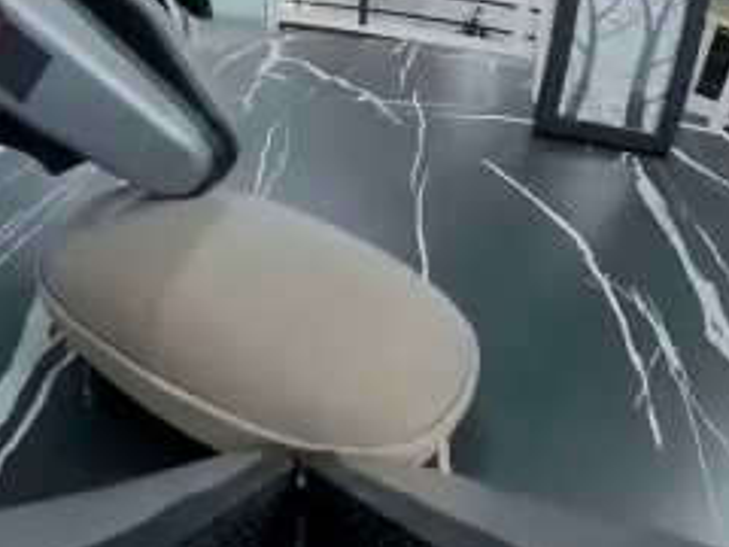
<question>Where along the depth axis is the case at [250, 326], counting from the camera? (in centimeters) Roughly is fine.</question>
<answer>about 13 centimeters</answer>
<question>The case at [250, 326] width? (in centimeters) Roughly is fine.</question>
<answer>about 7 centimeters</answer>
